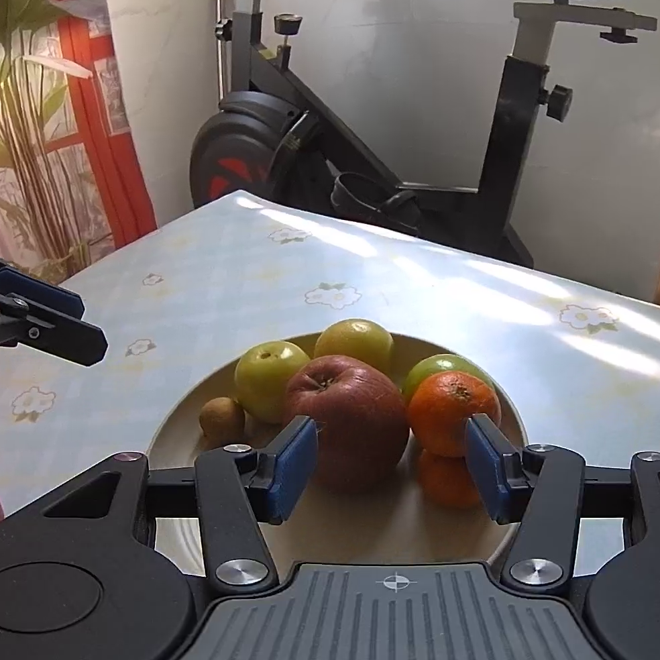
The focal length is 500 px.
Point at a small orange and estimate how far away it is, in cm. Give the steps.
Location: (445, 400)
Opposite edges: (419, 441), (482, 382)
Span in pixels = sqrt((482 - 419)**2 + (441 - 382)**2) = 86 px
Physical span ~ 3.8 cm
Depth = focal length * physical span / span in pixels = 500 * 3.8 / 86 = 22.1 cm
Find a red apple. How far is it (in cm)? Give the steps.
Location: (355, 406)
Opposite edges: (316, 358), (382, 481)
Span in pixels = sqrt((382 - 316)**2 + (481 - 358)**2) = 140 px
Physical span ~ 6.7 cm
Depth = focal length * physical span / span in pixels = 500 * 6.7 / 140 = 23.9 cm
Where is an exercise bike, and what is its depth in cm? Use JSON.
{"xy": [273, 143], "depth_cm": 96.2}
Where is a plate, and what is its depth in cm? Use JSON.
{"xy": [388, 524], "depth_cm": 22.7}
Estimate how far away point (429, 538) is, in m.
0.22
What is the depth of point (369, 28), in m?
1.04
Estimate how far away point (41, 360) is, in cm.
36.1
